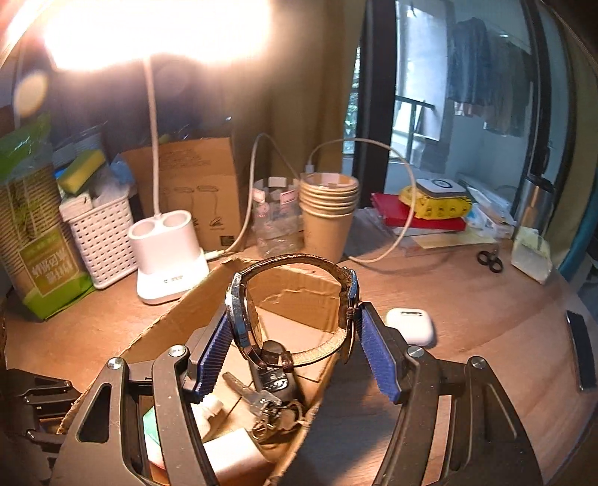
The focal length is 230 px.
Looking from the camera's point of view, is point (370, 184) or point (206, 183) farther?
point (370, 184)

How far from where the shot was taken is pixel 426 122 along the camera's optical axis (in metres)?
1.755

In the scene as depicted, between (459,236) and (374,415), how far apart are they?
36.5cm

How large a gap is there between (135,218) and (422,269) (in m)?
0.451

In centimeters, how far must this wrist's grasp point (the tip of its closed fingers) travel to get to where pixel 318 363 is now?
9.8

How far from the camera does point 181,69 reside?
25.4 cm

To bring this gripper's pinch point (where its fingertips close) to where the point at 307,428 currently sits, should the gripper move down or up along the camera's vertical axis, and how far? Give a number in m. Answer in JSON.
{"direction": "down", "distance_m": 0.059}

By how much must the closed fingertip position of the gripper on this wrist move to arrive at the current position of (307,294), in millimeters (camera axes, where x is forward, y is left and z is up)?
(79, -10, -9)

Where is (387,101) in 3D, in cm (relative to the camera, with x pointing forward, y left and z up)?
(41.8, -20.9, 32.3)

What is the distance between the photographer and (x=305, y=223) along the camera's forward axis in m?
0.295

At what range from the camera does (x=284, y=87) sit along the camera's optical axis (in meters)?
0.320

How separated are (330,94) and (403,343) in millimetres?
387

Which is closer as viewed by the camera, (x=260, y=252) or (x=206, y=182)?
(x=206, y=182)

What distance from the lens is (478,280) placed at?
27.3 cm

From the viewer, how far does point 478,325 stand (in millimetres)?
209

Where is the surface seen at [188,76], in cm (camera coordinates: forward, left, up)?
(26.4, 16.9, 26.5)

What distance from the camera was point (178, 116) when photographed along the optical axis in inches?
11.59

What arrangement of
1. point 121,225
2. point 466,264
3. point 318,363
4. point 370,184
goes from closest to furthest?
1. point 318,363
2. point 121,225
3. point 466,264
4. point 370,184

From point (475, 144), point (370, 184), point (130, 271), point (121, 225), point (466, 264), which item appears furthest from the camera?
point (475, 144)

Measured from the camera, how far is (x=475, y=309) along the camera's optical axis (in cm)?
23.0

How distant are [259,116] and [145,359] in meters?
0.371

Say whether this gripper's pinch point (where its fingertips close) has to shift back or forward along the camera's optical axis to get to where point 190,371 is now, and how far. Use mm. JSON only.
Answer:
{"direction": "back", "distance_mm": 64}

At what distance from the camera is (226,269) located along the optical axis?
0.213m

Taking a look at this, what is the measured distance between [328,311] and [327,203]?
0.120 m

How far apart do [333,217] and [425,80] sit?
2389 millimetres

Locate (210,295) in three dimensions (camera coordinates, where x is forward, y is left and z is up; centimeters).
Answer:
(19.9, 7.7, -4.7)

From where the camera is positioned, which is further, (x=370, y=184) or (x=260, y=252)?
(x=370, y=184)
